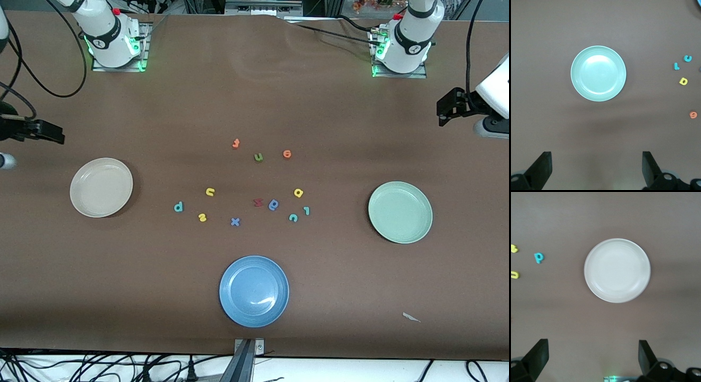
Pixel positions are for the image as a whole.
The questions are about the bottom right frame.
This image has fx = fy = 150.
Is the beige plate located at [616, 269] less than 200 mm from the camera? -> No
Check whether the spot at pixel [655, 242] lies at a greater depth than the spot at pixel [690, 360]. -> No
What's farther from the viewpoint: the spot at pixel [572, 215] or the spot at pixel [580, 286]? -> The spot at pixel [580, 286]
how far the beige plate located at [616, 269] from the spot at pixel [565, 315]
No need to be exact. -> 247 mm
